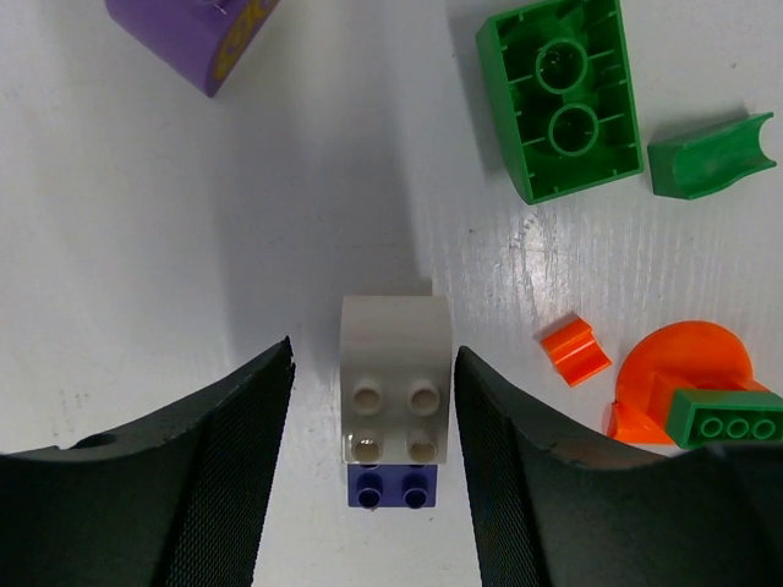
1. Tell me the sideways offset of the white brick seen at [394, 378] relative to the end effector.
0.3 inches right.
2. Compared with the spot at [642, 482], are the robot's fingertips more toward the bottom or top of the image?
Top.
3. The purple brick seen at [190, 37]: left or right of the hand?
Left.
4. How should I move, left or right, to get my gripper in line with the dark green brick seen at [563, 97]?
Right.
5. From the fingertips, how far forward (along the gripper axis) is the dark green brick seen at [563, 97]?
1.5 inches.
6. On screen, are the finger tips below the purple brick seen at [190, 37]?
Yes.
